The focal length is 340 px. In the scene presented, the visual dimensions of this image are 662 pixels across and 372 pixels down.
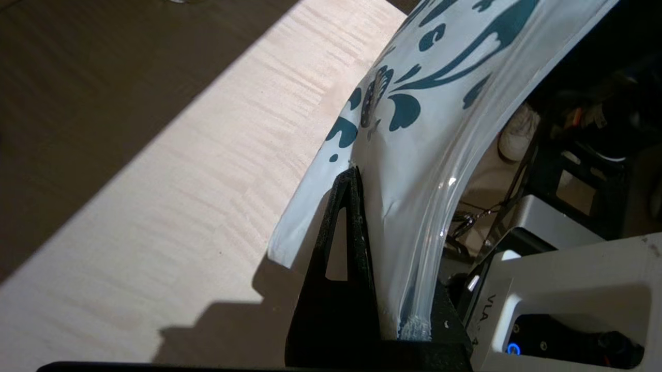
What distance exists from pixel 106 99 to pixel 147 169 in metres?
0.06

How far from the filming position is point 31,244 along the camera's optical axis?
0.679ft

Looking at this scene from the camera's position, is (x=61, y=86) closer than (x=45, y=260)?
No

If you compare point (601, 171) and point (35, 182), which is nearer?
point (35, 182)

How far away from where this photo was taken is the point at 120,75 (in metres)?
0.26

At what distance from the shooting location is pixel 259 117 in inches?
10.87

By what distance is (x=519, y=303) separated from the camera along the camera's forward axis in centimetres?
34.4

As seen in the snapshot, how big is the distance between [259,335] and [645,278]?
264 mm

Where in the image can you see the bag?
[429, 113]

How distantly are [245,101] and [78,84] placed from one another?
12.0 centimetres

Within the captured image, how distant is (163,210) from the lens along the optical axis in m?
0.23

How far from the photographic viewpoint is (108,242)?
21.8 cm

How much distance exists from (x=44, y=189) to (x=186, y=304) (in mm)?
120

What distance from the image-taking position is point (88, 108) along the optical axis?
24.3 cm

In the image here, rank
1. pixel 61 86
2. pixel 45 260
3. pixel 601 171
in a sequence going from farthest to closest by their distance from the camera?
pixel 601 171 > pixel 61 86 > pixel 45 260

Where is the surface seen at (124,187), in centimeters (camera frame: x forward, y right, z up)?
(23.2, -14.3, 0.3)

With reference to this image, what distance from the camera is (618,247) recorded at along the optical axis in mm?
261

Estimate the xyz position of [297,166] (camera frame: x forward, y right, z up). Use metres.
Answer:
(0.271, -0.027, 0.020)
